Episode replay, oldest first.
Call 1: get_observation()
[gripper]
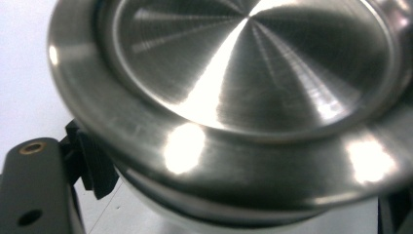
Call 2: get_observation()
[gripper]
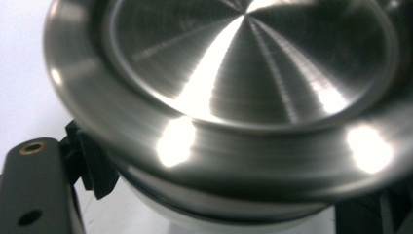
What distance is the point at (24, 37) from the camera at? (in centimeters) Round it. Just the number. 25
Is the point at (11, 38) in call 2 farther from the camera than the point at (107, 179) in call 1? Yes.
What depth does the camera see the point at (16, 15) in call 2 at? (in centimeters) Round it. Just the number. 27
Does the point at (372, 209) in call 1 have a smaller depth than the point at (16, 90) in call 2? Yes.
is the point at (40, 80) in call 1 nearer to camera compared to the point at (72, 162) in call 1 No.
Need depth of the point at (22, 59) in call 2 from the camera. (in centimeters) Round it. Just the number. 24
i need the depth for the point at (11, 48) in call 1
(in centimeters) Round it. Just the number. 24
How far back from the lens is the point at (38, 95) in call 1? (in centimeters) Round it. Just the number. 21
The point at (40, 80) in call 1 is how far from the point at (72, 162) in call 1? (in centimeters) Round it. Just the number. 20
